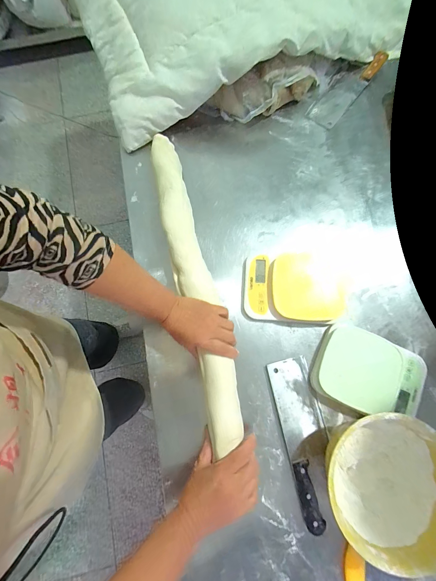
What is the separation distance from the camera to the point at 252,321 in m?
0.525

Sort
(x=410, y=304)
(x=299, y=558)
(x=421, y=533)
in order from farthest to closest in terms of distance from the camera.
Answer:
(x=410, y=304) → (x=299, y=558) → (x=421, y=533)

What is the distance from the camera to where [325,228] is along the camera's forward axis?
59.4cm

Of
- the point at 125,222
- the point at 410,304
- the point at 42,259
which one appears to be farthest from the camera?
the point at 125,222

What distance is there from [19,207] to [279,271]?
1.447ft

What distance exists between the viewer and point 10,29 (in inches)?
56.34

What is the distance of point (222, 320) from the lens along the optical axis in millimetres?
473

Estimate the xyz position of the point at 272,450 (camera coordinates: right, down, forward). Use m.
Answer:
(0.100, 0.297, 0.472)

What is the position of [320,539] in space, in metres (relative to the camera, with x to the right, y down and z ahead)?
(0.176, 0.429, 0.438)

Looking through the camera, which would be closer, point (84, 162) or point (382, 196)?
point (382, 196)

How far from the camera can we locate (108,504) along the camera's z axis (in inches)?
43.67

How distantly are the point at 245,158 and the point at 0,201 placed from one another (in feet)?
1.750

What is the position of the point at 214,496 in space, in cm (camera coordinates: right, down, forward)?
(-0.6, 30.7, 37.9)

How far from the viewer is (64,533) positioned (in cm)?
107.2

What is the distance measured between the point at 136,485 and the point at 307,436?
1.030 meters

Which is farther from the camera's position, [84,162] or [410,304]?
[84,162]

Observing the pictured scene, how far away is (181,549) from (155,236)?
1.805 feet

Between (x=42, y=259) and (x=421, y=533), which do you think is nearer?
(x=42, y=259)

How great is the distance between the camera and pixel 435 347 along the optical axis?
1.696 ft

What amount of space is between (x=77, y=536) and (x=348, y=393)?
4.298 feet

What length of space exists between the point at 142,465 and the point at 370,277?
120.6cm

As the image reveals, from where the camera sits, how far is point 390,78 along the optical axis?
2.243ft

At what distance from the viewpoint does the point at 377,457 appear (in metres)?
0.433
